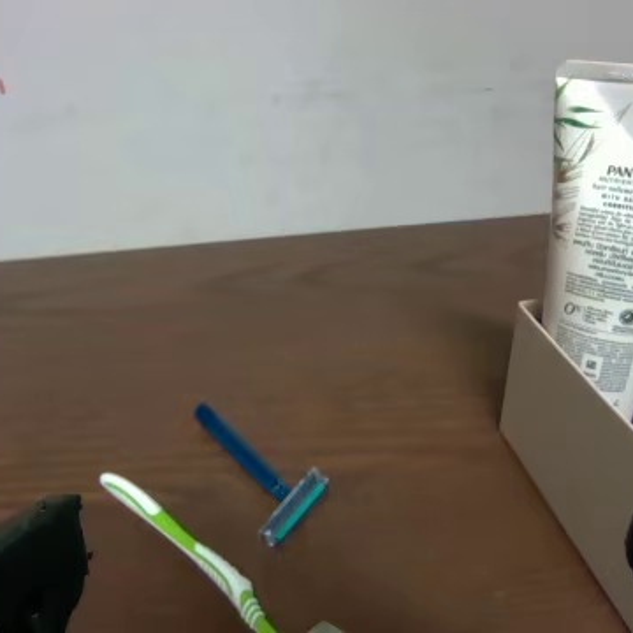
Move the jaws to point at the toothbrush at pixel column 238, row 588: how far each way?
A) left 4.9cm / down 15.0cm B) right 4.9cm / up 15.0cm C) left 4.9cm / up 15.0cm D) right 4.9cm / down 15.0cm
A)

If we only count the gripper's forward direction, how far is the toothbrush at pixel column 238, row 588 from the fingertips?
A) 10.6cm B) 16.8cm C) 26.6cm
A)

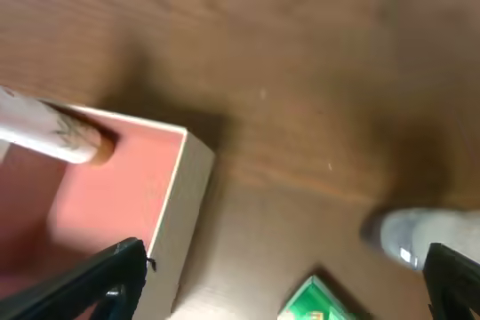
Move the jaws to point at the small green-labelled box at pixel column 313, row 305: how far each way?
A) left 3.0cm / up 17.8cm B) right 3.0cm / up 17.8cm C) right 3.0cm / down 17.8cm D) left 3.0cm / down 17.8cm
C)

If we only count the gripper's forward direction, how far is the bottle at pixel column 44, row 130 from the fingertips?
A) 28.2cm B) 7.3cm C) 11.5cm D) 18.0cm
D)

